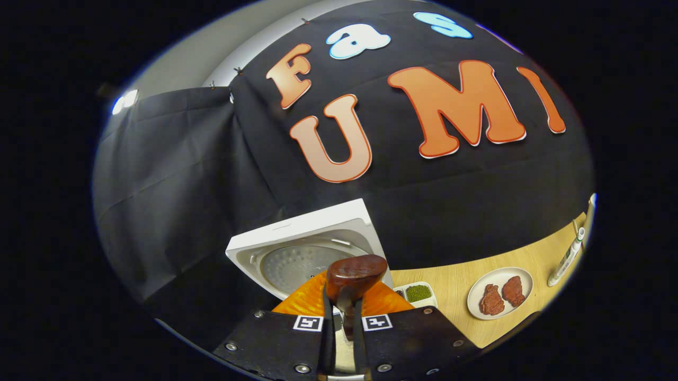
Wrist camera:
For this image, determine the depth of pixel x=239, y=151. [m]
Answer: 0.778 m
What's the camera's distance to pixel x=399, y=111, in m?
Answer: 0.411 m
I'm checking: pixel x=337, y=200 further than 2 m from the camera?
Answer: no
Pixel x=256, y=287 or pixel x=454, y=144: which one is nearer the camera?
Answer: pixel x=454, y=144
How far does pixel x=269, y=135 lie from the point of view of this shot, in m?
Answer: 0.695 m
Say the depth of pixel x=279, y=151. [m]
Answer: 0.702 m
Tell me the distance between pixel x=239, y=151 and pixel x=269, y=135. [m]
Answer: 0.242 m
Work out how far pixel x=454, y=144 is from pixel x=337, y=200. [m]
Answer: 0.476 m
